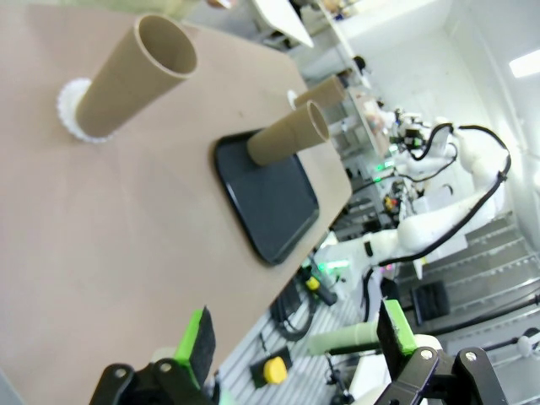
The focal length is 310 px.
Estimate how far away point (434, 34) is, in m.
3.858
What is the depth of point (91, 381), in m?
0.245
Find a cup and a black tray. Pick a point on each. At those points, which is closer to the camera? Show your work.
Cup: at (302, 130), depth ≈ 55.3 cm
Black tray: at (272, 198), depth ≈ 65.8 cm
Compare the depths: 55.3 < 65.8
Answer: cup
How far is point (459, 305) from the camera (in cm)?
376.1
